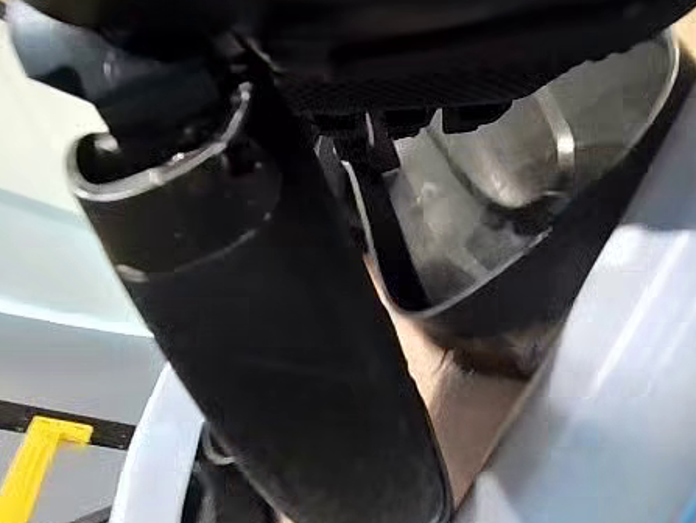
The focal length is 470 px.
Check: the spot at pixel <682, 341> nearer than 30 mm to camera? No
Check: the spot at pixel <562, 512> nearer than 40 mm to camera? No
Check: the spot at pixel <620, 483> nearer than 200 mm to camera? Yes
Check: the spot at pixel <379, 441> nearer than 100 mm to camera? Yes
Check: the spot at pixel <530, 366> nearer than 300 mm to camera? Yes
Check: the spot at pixel <128, 157> nearer than 29 mm to camera? No
I'd like the distance from the camera to the spot at pixel <645, 458>. 85 mm
